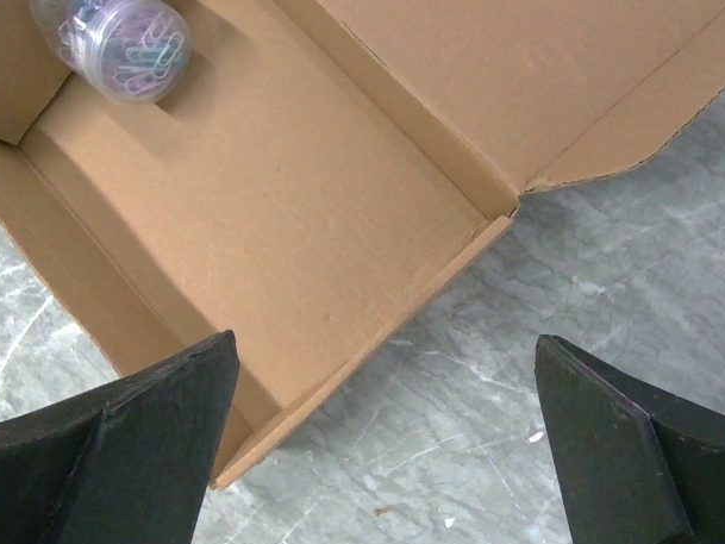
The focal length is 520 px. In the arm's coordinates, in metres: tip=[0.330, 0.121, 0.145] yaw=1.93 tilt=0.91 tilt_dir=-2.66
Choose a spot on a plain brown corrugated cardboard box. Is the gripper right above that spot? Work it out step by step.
Plain brown corrugated cardboard box: at (268, 207)
Where the gripper would land: (434, 324)
Gap right in the image ≈ -0.095 m
Gap up in the image ≈ 0.066 m
Image right, in the arm's axes = (cos(yaw), sin(yaw)) = (cos(1.93), sin(1.93)) = (-0.352, 0.936)
Image up, in the arm's axes = (-sin(yaw), cos(yaw)) = (-0.936, -0.352)
Move = gap right × image right + gap up × image up = -0.095 × (-0.352, 0.936) + 0.066 × (-0.936, -0.352) = (-0.028, -0.112) m
Goal = tip + move = (0.330, 0.121) + (-0.028, -0.112) = (0.302, 0.009) m
Distance to move = √((-0.028)² + (-0.112)²) = 0.115 m
Lined up (within 0.02 m)? 0.115 ≥ 0.02, so no
